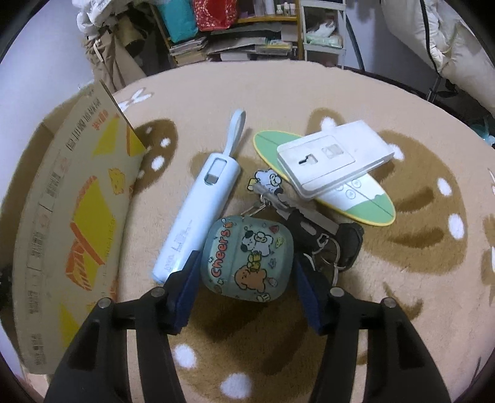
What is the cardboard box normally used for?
Holding or packing things
What is the distance between the camera and the green cartoon-printed case seen at (x=248, y=257)? Reply in plain English.
10.7 cm from the camera.
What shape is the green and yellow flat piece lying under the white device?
Oval
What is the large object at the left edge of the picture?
It is a cardboard box with yellow and red printing.
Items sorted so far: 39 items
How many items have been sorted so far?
So far, 39 items have been sorted.
